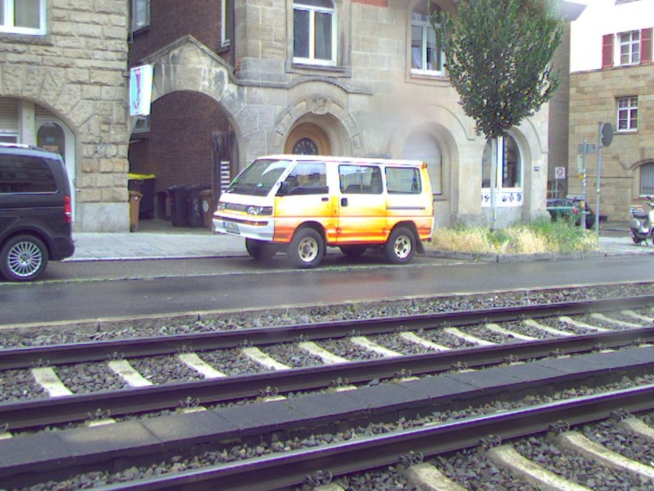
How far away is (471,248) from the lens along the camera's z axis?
1600cm

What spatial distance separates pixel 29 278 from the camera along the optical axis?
33.9 ft

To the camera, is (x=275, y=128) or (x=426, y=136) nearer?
(x=275, y=128)

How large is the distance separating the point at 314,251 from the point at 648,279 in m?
5.42

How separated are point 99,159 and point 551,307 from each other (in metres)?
9.93

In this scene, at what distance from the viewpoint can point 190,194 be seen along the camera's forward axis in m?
18.7

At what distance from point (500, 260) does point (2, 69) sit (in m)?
10.8

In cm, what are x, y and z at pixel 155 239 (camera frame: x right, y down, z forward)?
(-353, -13, 1504)

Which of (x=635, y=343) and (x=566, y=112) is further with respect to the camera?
(x=566, y=112)

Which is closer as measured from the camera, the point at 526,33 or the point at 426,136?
the point at 526,33

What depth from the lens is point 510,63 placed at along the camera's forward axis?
16505 millimetres

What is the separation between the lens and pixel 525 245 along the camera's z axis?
55.2 ft

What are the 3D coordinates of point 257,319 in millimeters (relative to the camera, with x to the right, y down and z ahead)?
(-751, 754, 8032)

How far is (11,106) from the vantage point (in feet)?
48.7

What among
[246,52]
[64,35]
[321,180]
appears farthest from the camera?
[246,52]

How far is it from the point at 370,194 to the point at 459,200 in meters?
8.50

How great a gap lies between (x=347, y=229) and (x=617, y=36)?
31.6 metres

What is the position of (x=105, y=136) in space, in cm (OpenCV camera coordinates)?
(-479, -225, 1566)

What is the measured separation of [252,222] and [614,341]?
6.38 meters

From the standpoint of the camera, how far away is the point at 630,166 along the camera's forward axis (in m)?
39.6

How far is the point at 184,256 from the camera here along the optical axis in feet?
43.6

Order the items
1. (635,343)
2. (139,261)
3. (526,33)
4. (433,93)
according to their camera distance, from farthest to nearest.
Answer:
1. (433,93)
2. (526,33)
3. (139,261)
4. (635,343)

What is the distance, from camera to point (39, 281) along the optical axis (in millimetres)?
10494
